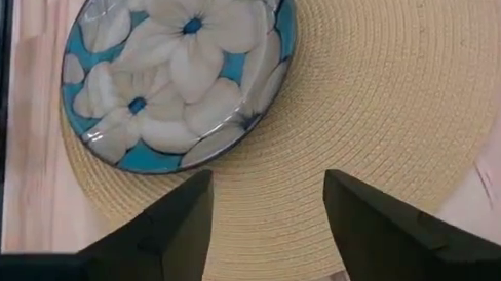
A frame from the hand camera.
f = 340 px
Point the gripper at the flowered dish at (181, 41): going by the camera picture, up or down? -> Up in the wrist-cam view.
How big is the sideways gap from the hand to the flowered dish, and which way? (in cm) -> Roughly 5.8 centimeters left.
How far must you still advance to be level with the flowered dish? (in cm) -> 19.7 centimeters in the pointing direction.
